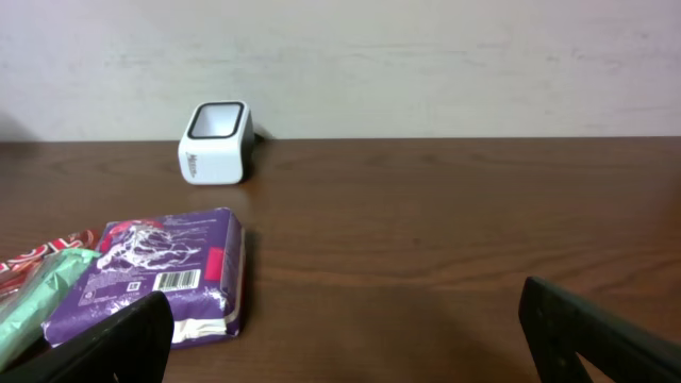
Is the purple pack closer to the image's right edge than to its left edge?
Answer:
No.
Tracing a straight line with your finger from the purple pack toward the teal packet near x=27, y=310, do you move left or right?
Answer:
Left.
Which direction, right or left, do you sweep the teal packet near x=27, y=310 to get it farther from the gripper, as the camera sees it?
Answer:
Left.
